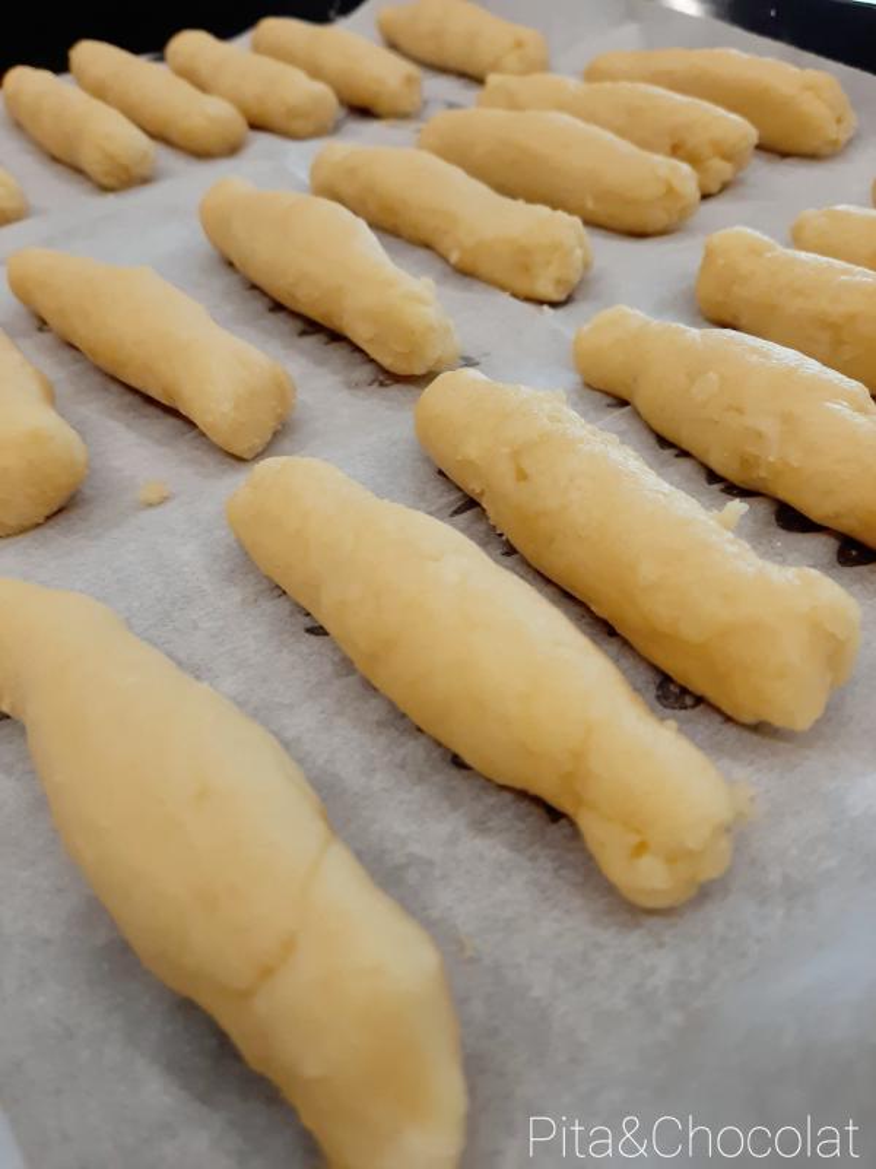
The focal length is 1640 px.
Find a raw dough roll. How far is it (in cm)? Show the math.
Pixel: (491, 674)
Opposite edges: (254, 472), (723, 867)
Size in the image = √((723 − 254)² + (867 − 472)²) = 613 px
True size ≈ 8.0 cm
Depth = focal length × true size / size in the image = 1640 × 8.0 / 613 = 21.4 cm
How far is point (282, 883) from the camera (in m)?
0.187
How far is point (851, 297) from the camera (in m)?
0.275
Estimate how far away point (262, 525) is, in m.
0.244
